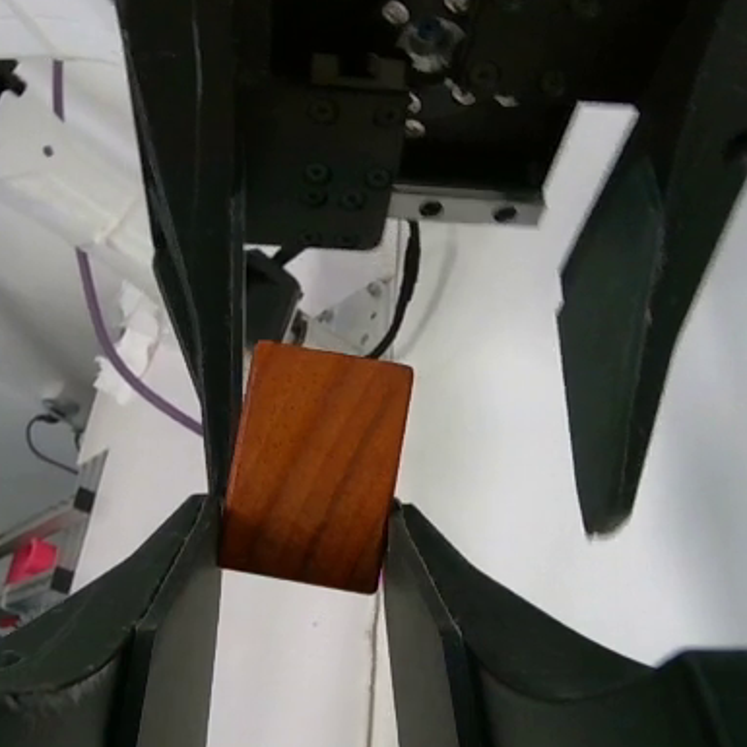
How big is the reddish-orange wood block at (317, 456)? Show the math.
Real span: about 4.1 cm
Edges: (295, 578), (336, 353)
Span in the image = sqrt((336 - 295)^2 + (578 - 353)^2) = 229 px
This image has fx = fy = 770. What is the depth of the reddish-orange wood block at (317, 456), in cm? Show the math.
Distance from the camera = focal length * real span / span in the image = 770 * 4.1 / 229 = 13.8 cm
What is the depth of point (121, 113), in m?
0.887
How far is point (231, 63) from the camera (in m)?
0.133
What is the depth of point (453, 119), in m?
0.180
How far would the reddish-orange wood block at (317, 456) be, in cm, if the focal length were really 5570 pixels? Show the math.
Distance from the camera = focal length * real span / span in the image = 5570 * 4.1 / 229 = 99.7 cm
